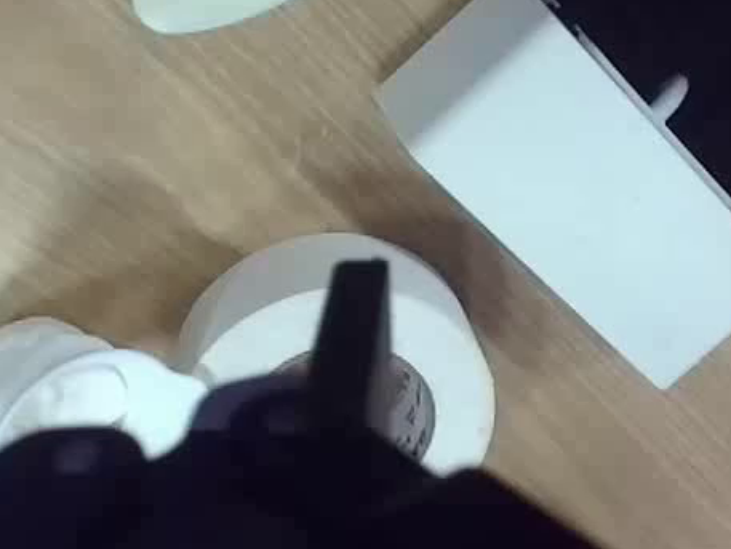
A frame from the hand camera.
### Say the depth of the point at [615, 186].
0.471 m

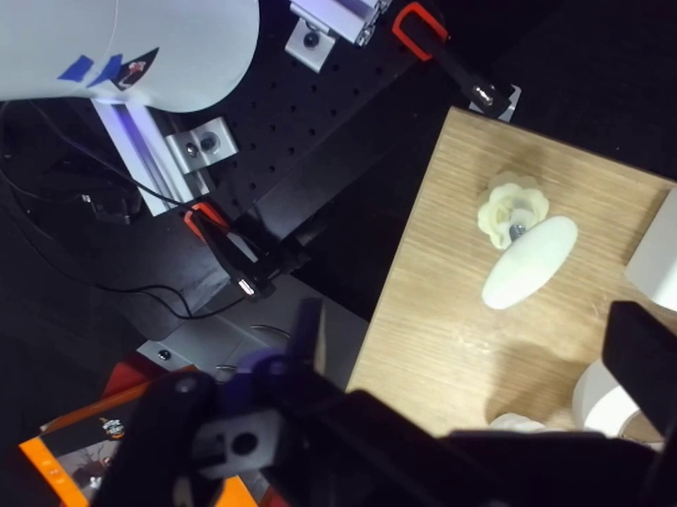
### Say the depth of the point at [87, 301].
1.608 m

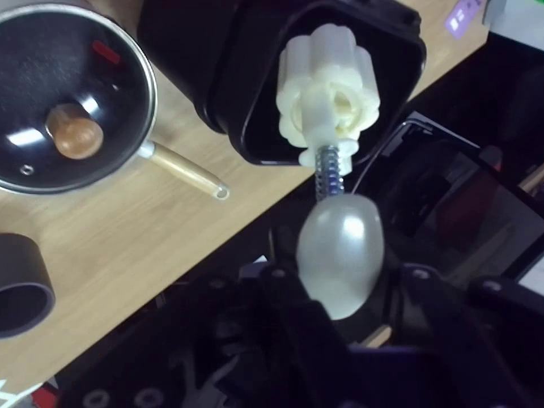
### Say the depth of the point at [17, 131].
0.341 m

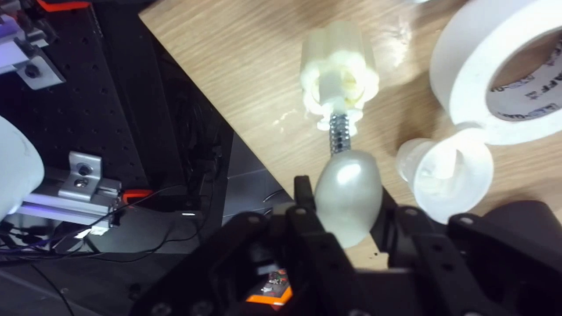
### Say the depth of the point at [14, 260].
0.505 m

